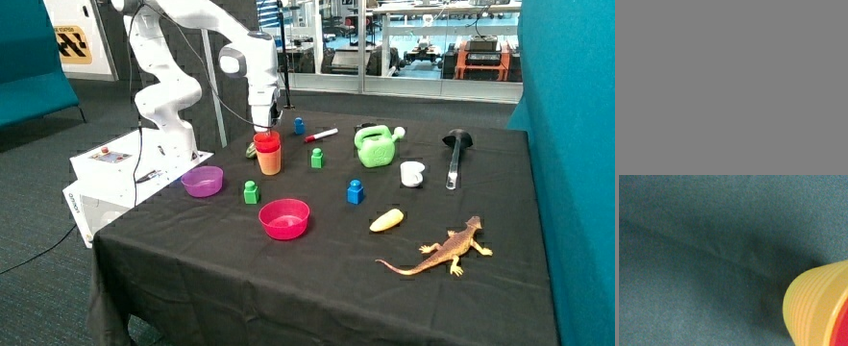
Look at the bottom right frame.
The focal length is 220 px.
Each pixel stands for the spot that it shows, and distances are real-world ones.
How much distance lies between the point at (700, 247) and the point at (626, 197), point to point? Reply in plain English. approx 2.6in
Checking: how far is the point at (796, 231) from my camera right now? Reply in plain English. Its depth is about 6.2in.
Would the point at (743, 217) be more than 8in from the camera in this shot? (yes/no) No.
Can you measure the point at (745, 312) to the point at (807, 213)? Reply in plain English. The distance is about 3.4in.
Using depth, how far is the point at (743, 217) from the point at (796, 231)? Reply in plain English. About 1.6in, straight-line.
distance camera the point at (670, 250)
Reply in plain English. Estimated at 6.3in.
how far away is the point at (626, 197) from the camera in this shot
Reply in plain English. Close to 6.3in.
